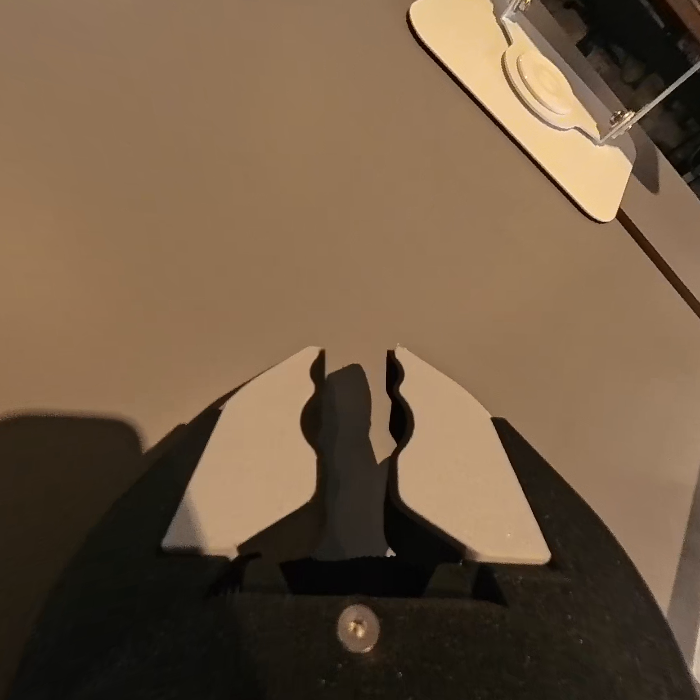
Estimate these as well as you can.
Can you measure the surface at <156, 272> to the surface at <254, 373>, in cm? Roughly is fine. Leave out the unit. -> 5
Judge whether the surface at <534, 273> lies more than 10 centimetres away from the camera. -> Yes.
distance the surface at <491, 330> and the surface at <534, 273>
Report lengths in cm. Roughly is fine. Leave out the unit. -> 7
The surface at <491, 330> nearer to the lens than the surface at <293, 244>? -> No.
How much is the distance from the surface at <293, 244> to the surface at <557, 5>, in cm? Roughly is fine. Leave out the unit. -> 381
What's the distance from my viewpoint to the surface at <270, 247>, in cm? Roughly is fine. Leave out the unit. -> 17
Estimate the distance between the camera and the surface at <156, 272>. Report lengths in cm. Roughly is fine. Leave out the unit. -> 15
